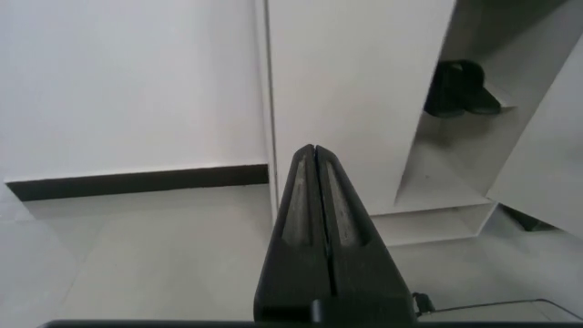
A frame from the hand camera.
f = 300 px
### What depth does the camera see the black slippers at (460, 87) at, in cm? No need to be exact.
52 cm.

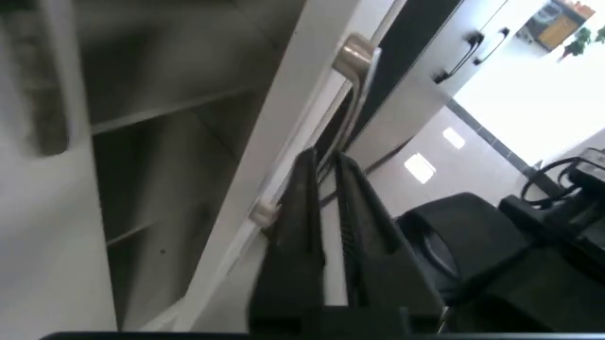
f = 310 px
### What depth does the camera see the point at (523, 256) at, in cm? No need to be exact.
27 cm.

